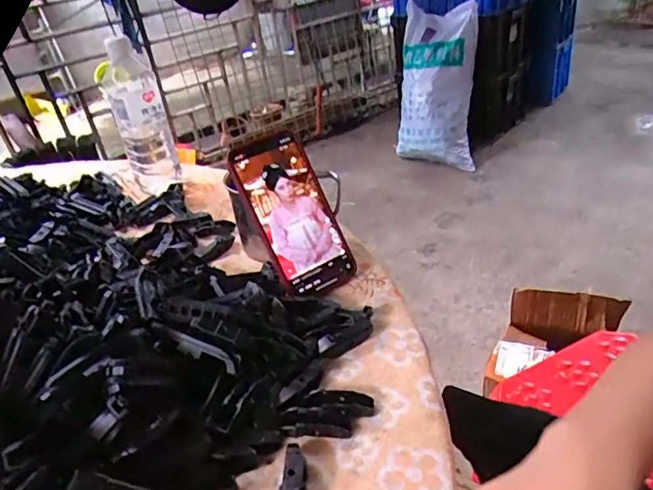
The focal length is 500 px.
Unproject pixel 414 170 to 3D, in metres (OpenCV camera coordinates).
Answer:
(0.365, -0.308, 2.073)

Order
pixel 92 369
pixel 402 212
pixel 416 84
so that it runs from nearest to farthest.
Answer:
pixel 92 369, pixel 416 84, pixel 402 212

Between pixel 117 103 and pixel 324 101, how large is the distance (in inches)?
62.88

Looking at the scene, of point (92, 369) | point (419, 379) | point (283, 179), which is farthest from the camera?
point (283, 179)

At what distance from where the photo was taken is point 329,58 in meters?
2.006

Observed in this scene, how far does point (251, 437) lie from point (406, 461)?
0.108m

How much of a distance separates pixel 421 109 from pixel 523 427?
1.419 metres

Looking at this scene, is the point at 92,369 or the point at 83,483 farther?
the point at 92,369

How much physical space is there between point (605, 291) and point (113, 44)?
164.0 centimetres

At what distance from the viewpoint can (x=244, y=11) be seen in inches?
72.50

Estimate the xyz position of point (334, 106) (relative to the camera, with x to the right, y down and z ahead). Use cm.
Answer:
(3.7, -62.2, 225.9)

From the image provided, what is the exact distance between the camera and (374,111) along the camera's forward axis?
2354 millimetres

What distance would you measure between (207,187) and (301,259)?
0.921ft

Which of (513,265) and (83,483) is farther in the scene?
(513,265)

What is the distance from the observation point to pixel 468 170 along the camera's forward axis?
2093 millimetres

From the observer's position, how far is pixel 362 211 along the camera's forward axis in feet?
6.084

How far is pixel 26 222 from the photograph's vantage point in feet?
1.978

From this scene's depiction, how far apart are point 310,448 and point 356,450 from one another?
33mm

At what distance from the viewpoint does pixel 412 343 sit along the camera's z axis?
0.426 m

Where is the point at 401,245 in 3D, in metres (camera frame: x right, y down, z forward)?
(0.268, 0.001, 1.792)

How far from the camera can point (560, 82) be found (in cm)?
239.5

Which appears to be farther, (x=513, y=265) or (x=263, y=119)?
(x=263, y=119)

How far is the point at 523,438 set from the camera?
0.563 m
